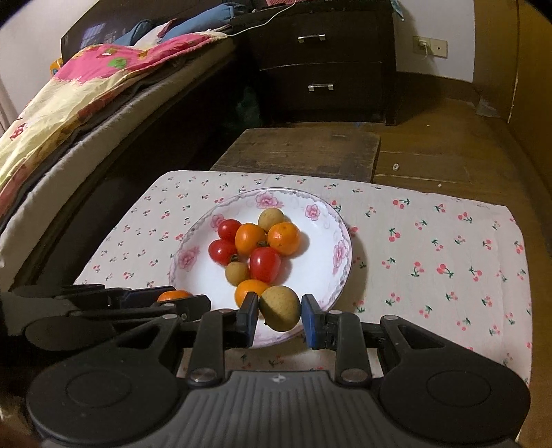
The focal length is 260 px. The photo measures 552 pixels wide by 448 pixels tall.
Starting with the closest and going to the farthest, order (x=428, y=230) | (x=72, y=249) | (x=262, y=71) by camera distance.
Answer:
1. (x=428, y=230)
2. (x=72, y=249)
3. (x=262, y=71)

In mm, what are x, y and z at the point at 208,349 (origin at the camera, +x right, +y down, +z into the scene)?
(-21, 32, 69)

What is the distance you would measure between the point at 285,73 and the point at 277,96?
0.349 feet

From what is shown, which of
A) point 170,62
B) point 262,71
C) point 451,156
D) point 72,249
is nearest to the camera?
point 72,249

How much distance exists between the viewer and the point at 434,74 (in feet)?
2.940

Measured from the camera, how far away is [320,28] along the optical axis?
0.634 metres

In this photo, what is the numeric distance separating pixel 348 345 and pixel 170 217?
1.171 feet

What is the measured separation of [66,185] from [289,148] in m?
0.412

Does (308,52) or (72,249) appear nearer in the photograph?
(72,249)

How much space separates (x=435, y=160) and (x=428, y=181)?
0.404ft

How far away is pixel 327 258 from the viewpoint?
249mm

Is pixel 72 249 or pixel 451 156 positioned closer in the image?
pixel 72 249

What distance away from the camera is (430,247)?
23.8 centimetres

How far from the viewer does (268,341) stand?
190 mm

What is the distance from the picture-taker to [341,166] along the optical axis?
1.214 feet

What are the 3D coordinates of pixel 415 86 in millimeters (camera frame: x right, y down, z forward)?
(680, -759, 974)

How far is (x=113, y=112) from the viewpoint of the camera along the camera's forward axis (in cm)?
41.1

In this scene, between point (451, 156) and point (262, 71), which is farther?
point (262, 71)

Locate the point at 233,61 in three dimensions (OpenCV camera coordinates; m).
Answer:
(-0.164, -0.650, 0.765)

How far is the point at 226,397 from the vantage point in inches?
1.92

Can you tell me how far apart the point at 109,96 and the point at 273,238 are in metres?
0.484

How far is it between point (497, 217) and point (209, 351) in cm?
33.3

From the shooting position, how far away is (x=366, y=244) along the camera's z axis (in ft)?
0.862
